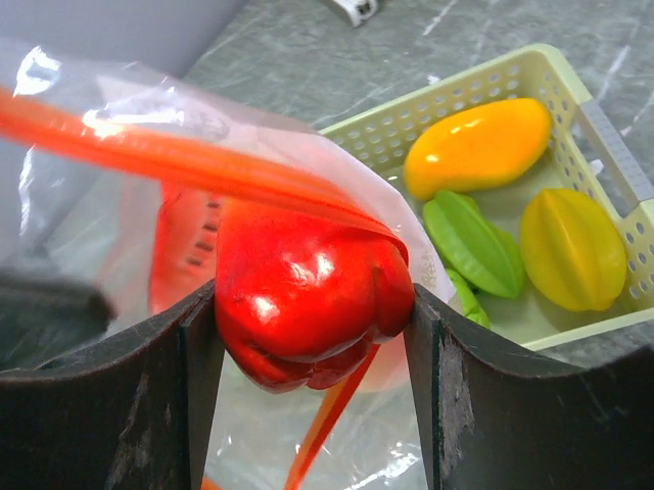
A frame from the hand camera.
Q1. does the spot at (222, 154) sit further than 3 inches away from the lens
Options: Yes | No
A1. Yes

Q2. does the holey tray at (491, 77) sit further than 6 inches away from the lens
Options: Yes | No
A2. Yes

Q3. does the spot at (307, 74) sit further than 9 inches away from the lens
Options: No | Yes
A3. Yes

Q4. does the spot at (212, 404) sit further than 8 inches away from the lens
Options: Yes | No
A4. No

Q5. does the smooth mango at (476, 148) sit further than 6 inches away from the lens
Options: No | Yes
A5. Yes

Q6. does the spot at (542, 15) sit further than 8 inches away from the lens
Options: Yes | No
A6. Yes

